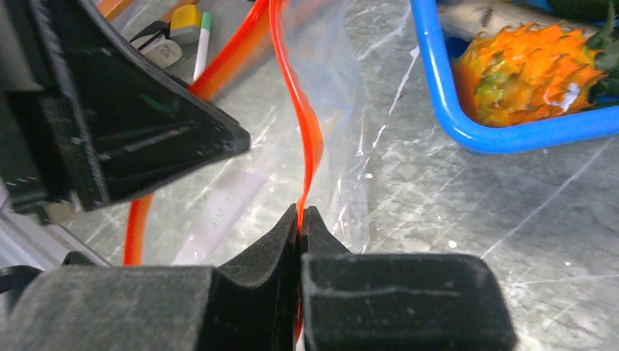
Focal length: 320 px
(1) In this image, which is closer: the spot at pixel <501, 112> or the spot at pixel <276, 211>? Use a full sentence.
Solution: Comparing the spot at pixel <501, 112> and the spot at pixel <276, 211>, the smaller distance from the camera belongs to the spot at pixel <501, 112>.
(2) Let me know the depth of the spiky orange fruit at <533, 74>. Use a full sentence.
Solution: From where the picture was taken, the spiky orange fruit at <533, 74> is about 23.7 cm away.
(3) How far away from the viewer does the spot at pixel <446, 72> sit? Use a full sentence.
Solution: The spot at pixel <446, 72> appears at a camera distance of 23.5 cm.
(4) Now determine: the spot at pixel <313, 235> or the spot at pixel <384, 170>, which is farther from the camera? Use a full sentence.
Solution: Of the two, the spot at pixel <313, 235> and the spot at pixel <384, 170>, the farther is the spot at pixel <384, 170>.
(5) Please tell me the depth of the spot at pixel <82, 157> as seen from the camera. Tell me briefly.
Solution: The spot at pixel <82, 157> sits 12.1 cm from the camera.
